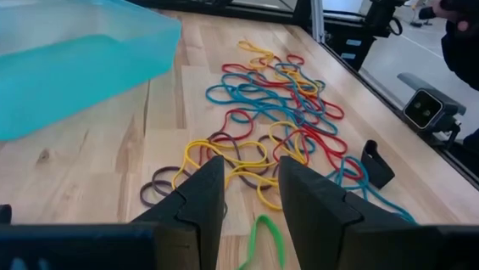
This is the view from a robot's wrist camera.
How far does the mint-green bin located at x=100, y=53 sit from the gripper fingertips (inches)? It's 8 inches.
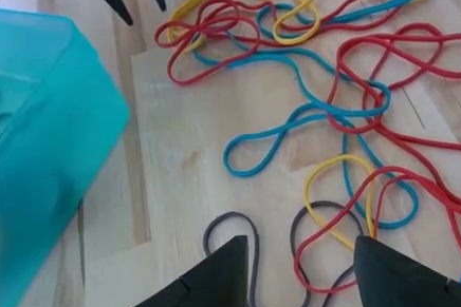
How far does the mint-green bin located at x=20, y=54 sit from the gripper fingertips (inches)? It's 10 inches.
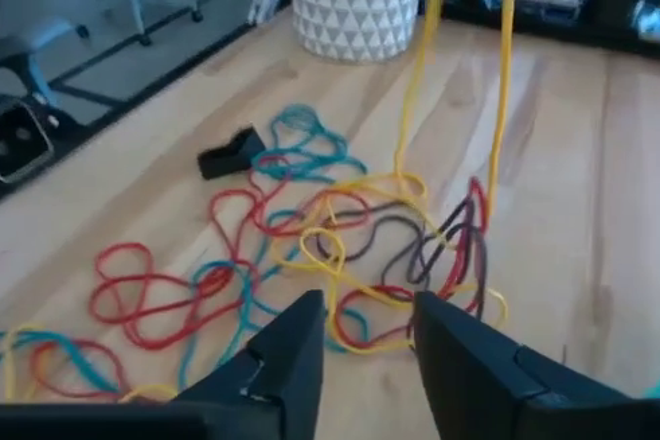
How far does the white pot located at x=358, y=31 sit from the gripper fingertips (inches)? It's 15 inches.
